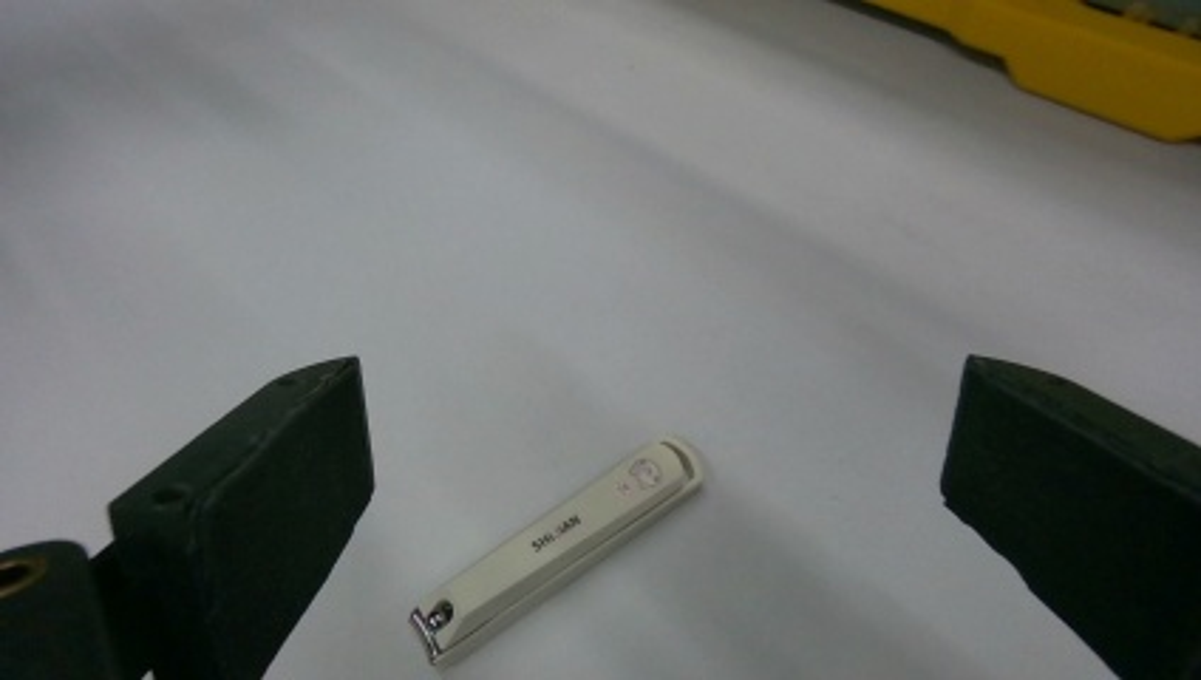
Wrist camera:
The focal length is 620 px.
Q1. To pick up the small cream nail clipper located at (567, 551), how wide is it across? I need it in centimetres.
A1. 1.4

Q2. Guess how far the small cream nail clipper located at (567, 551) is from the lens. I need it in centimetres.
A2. 13.0

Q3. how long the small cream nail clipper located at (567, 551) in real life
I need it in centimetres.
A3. 7.1

